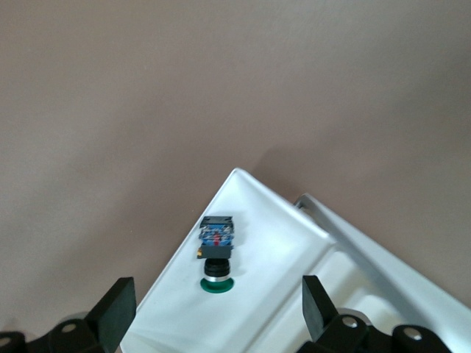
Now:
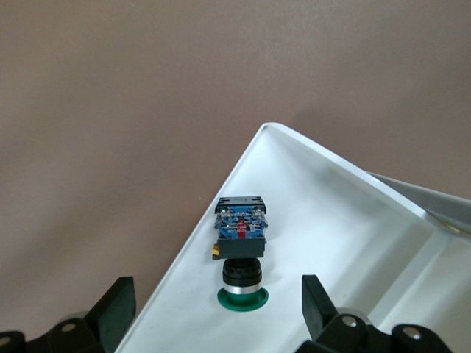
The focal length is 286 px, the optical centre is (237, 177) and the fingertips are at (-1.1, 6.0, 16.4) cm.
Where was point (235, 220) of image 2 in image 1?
[212, 234]
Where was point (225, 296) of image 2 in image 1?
[205, 283]
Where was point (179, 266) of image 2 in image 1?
[174, 262]
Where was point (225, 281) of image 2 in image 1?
[205, 273]
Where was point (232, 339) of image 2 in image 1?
[211, 313]
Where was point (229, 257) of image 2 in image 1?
[208, 257]
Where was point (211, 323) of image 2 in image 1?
[196, 300]
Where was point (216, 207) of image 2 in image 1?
[201, 224]
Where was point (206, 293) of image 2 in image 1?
[193, 281]
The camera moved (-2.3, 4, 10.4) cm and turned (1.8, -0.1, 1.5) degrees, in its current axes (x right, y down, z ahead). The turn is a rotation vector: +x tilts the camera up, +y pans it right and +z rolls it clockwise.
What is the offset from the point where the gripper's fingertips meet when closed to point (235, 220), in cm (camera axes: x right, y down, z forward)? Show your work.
Same point in image 1: (212, 234)
Lens distortion: small
Without the rotation = (212, 234) rotated by (-1.8, 0.1, -1.5) degrees = (214, 244)
Parallax in y = 244 - 220 = 24 px
Pixels from centre = 244 - 177 = 67 px
Depth = (focal length * move down - pixels from centre * move ahead) / parallax = (286 * 4 - 67 * 10.4) / 24 = (1144 - 696.8) / 24 = 447.2 / 24 = 18.6 cm
Right of the camera = (x - centre x) * depth / focal length = (235 - 237) * 18.6 / 286 = -0.1 cm
Down from the camera = (y - centre y) * depth / focal length = (220 - 177) * 18.6 / 286 = 2.8 cm
From the fingertips = (right, down, depth) - fingertips = (-0.1, 2.8, 18.6) - (-1.1, 6.0, 16.4) = (1.0, -3.2, 2.2) cm
Would closing now pinch that exact spot? no
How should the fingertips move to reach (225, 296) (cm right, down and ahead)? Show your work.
Same point in image 1: (205, 283)
Lens distortion: small
Without the rotation = (205, 283) rotated by (-1.8, 0.1, -1.5) degrees = (208, 294)
Parallax in x = 208 - 225 = -17 px
Pixels from centre = 208 - 237 = -29 px
Depth = (focal length * move right - pixels from centre * move ahead) / parallax = (286 * (-2.3) - (-29) * 10.4) / (-17) = (-657.8 - (-301.6)) / (-17) = -356.2 / (-17) = 21.0 cm
Right of the camera = (x - centre x) * depth / focal length = (225 - 237) * 21.0 / 286 = -0.9 cm
Down from the camera = (y - centre y) * depth / focal length = (296 - 177) * 21.0 / 286 = 8.7 cm
From the fingertips = (right, down, depth) - fingertips = (-0.9, 8.7, 21.0) - (-1.1, 6.0, 16.4) = (0.2, 2.7, 4.6) cm
Would closing now pinch that exact spot? no
